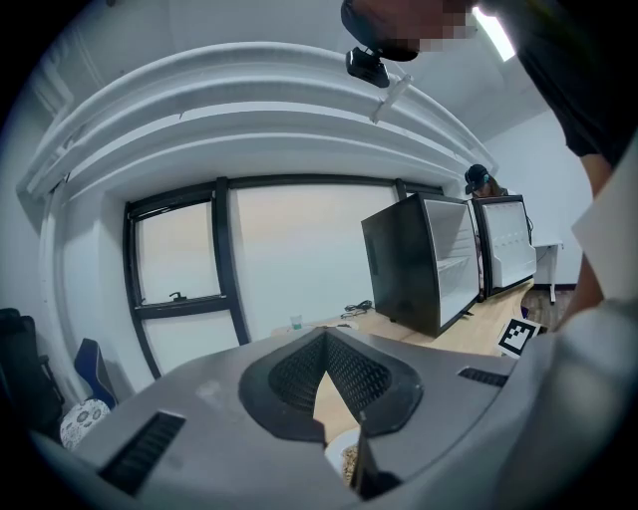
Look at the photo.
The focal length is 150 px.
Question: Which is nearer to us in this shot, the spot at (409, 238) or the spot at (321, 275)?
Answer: The spot at (409, 238)

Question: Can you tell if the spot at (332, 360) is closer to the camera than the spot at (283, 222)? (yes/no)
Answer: Yes

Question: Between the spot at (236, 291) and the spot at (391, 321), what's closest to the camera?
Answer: The spot at (391, 321)

